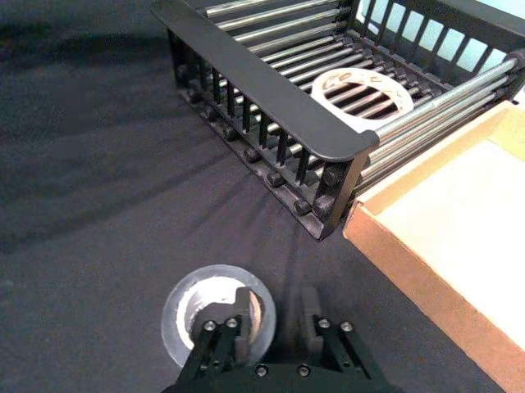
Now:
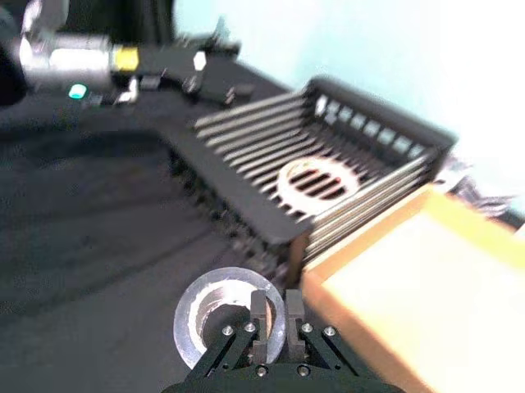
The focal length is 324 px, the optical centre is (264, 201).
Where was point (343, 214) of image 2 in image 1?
[409, 130]
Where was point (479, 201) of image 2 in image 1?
out of view
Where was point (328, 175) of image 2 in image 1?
[373, 90]
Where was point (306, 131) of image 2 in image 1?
[340, 39]
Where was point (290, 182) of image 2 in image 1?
[326, 97]
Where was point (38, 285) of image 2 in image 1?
[9, 216]
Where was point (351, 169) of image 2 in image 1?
[400, 84]
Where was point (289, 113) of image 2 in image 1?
[319, 13]
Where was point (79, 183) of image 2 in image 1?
[59, 95]
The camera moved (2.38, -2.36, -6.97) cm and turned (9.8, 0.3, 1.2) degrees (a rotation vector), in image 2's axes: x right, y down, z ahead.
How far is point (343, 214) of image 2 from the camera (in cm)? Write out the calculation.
In image 1: (409, 130)
Lens distortion: small
Corrected for the turn = (409, 130) rotated by (-9.8, -0.3, -1.2) degrees = (403, 184)
Disparity in x = 403 - 343 = 60 px
Pixels from centre = 403 - 264 = 139 px
Depth = (focal length · move right - pixels from centre · move ahead) / disparity = (324 · 2.38 - 139 · (-6.97)) / 60 = (771.12 - (-968.83)) / 60 = 1739.95 / 60 = 29.0 cm
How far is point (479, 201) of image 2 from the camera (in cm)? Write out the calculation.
In image 1: out of view, so can't triangulate
Estimated depth ≈ 38.0 cm
